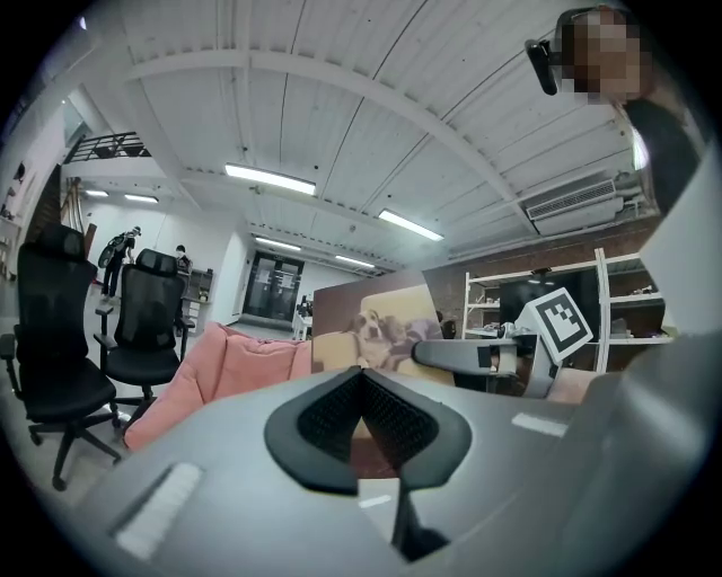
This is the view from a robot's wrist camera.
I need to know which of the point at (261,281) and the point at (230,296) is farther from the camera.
the point at (261,281)
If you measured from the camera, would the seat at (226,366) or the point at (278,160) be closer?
the seat at (226,366)
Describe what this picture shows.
A fisheye view from a gripper shows its dark jaws in front of a picture of dogs and a pink padded item, with black office chairs on the left, white shelves on the right, and people in a large white-ceilinged room.
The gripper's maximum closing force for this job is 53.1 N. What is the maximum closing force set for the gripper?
The maximum closing force is set to 53.1 N.
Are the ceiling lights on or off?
The ceiling lights are on.
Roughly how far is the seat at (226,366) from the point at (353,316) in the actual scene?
2.9 ft
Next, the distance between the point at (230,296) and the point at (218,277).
3.3 ft
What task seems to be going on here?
It looks like a gripper is being used to handle a cushion or panel with a dog picture on it, though the exact goal isn't clear.
